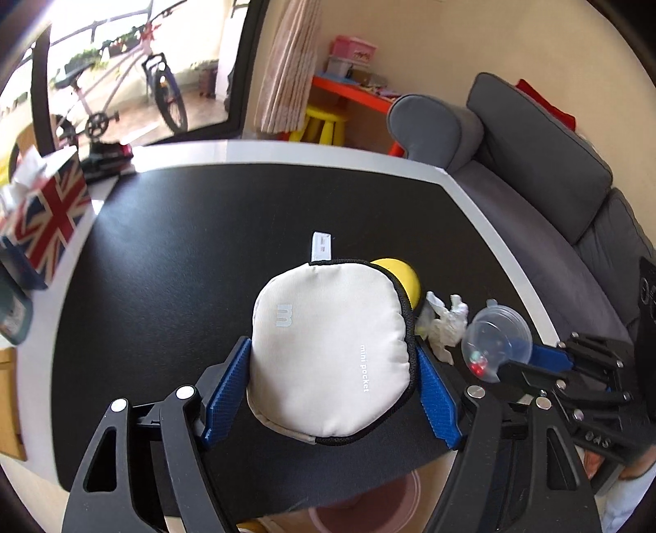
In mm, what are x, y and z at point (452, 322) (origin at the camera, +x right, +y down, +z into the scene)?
(116, 41, 219)

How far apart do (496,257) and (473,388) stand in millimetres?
417

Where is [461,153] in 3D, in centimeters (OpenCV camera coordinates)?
(37.9, -36.5, 59.5)

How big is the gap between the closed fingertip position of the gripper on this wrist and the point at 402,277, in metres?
0.102

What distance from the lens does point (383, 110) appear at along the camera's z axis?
2.934 ft

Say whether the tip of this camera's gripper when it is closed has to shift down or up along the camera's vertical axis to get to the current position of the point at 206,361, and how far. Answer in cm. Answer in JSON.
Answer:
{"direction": "down", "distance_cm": 3.3}

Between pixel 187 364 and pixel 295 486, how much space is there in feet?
0.420

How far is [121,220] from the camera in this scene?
0.235 m

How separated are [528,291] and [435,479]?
0.377 m

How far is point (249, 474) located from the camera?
0.136 m

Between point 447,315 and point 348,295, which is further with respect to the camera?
point 447,315

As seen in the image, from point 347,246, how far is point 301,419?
0.232 m

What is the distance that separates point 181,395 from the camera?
0.069 m

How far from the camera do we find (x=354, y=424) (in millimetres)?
89

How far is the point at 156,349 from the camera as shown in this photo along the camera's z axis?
0.171 m

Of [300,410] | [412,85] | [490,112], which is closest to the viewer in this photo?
[300,410]

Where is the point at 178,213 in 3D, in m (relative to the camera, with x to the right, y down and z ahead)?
(-0.190, -0.081, 0.266)

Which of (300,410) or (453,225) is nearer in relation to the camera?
(300,410)

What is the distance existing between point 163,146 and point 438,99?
65.8 centimetres

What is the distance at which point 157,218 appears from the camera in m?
0.253

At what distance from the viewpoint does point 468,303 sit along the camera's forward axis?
299 mm

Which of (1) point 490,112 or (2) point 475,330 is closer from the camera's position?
(2) point 475,330

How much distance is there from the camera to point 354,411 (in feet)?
0.301

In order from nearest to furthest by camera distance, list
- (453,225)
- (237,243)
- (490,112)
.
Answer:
(237,243), (453,225), (490,112)

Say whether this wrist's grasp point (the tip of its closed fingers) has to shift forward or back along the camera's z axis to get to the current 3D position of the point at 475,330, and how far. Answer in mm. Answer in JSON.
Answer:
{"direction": "forward", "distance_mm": 35}

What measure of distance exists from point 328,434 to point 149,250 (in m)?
0.258

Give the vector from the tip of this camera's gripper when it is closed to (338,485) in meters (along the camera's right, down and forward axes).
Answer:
(0.006, 0.124, 0.015)
